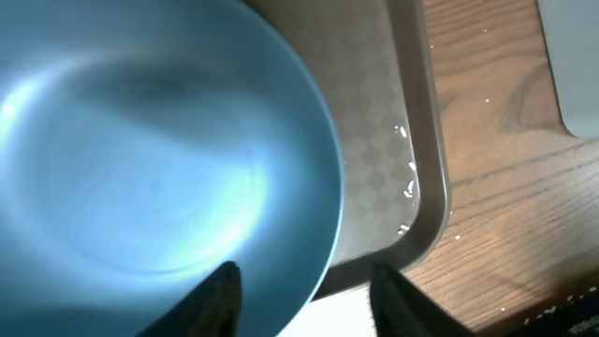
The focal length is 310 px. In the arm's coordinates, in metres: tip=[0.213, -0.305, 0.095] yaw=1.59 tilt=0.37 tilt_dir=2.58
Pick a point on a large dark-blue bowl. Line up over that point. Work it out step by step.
Large dark-blue bowl: pixel (141, 140)
Going straight down, the gripper lands at: (268, 200)
Offset right in the picture ~ -0.071 m
Offset up in the picture ~ 0.036 m
Picture right, in the arm's axes = (cos(yaw), sin(yaw)) = (cos(1.59), sin(1.59)) = (-0.019, 1.000)
Picture up, in the arm's axes = (-sin(yaw), cos(yaw)) = (-1.000, -0.019)
Move = offset right * picture right + offset up * picture up = -0.071 * (-0.019, 1.000) + 0.036 * (-1.000, -0.019) = (-0.035, -0.072) m
Target = tip + move = (0.213, -0.305) + (-0.035, -0.072) = (0.178, -0.377) m
Distance to move = sqrt((-0.035)**2 + (-0.072)**2) = 0.080 m
Lined up already (within 0.02 m)? 0.080 >= 0.02, so no
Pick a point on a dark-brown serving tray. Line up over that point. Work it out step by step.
Dark-brown serving tray: pixel (374, 112)
Going straight down, the gripper lands at: (268, 200)
Offset right in the picture ~ 0.070 m
Offset up in the picture ~ 0.054 m
Picture right, in the arm's axes = (cos(yaw), sin(yaw)) = (cos(1.59), sin(1.59)) = (-0.019, 1.000)
Picture up, in the arm's axes = (-sin(yaw), cos(yaw)) = (-1.000, -0.019)
Move = offset right * picture right + offset up * picture up = 0.070 * (-0.019, 1.000) + 0.054 * (-1.000, -0.019) = (-0.055, 0.069) m
Target = tip + move = (0.213, -0.305) + (-0.055, 0.069) = (0.158, -0.236) m
Distance to move = sqrt((-0.055)**2 + 0.069**2) = 0.088 m
Lined up already (within 0.02 m)? 0.088 >= 0.02, so no
